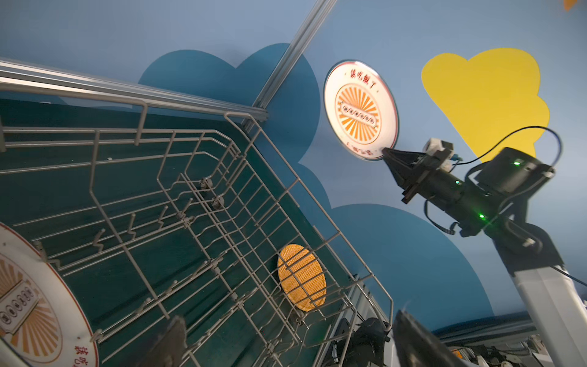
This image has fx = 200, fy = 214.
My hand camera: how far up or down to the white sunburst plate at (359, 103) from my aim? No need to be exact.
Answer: Up 3 inches
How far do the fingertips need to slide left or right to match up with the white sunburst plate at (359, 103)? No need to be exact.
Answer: Right 6 inches
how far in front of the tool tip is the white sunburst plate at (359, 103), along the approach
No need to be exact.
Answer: 16 inches
